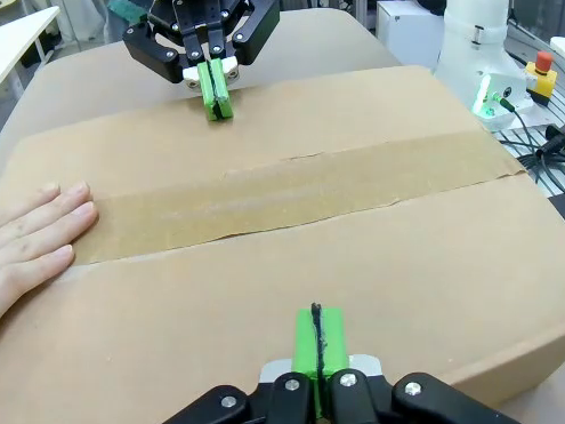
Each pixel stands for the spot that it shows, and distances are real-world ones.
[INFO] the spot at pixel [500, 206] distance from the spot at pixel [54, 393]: 0.227 meters.
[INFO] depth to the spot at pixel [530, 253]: 0.171 meters.
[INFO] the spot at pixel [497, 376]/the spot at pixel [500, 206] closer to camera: The spot at pixel [497, 376].
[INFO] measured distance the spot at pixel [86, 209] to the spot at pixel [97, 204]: 0.014 meters.
